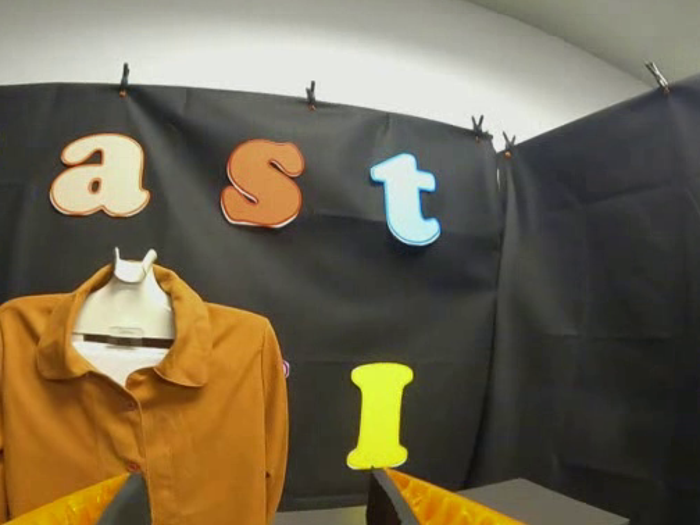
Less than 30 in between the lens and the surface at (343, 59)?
nope

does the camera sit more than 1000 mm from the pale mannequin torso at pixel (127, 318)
nope

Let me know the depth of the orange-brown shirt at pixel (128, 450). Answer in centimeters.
around 46.6 cm

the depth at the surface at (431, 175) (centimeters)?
around 123.7 cm

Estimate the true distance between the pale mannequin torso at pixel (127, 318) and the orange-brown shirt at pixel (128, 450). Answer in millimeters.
around 197 mm

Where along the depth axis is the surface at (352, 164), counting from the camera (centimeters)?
around 115.6 cm

